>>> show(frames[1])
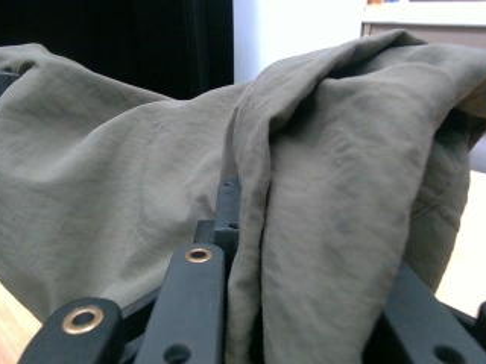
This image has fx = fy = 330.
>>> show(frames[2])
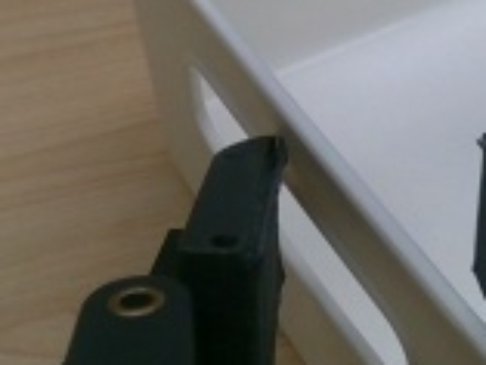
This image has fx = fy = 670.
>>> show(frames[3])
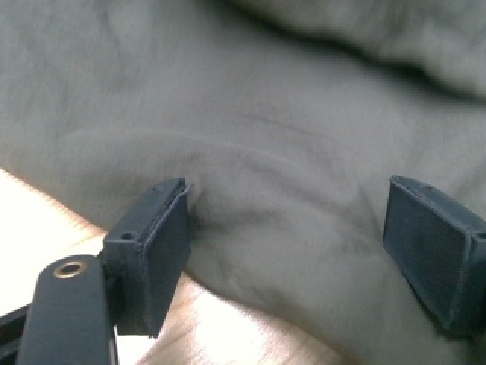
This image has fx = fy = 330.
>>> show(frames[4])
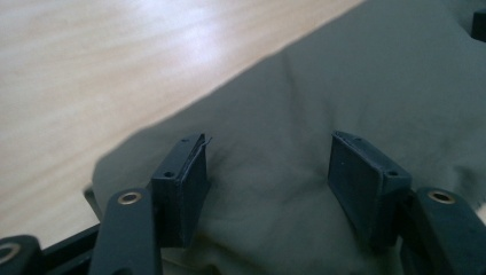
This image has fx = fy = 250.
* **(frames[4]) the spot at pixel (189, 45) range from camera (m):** 0.227
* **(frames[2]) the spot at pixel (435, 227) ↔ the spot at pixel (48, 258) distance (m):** 0.110
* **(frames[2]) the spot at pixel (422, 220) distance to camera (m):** 0.195
